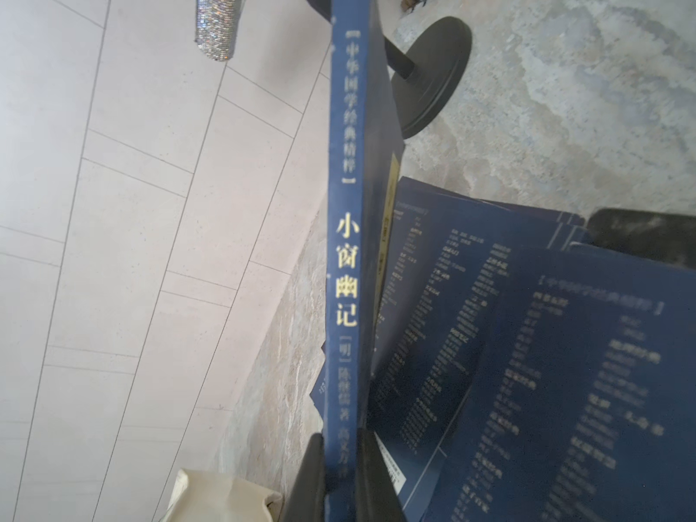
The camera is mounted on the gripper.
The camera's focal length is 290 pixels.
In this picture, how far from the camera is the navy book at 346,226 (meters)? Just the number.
0.066
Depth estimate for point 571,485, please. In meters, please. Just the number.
0.102
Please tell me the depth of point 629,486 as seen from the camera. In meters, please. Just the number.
0.091
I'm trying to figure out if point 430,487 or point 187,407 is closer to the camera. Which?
point 430,487
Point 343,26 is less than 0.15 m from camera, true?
yes
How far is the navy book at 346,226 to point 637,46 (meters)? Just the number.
0.220
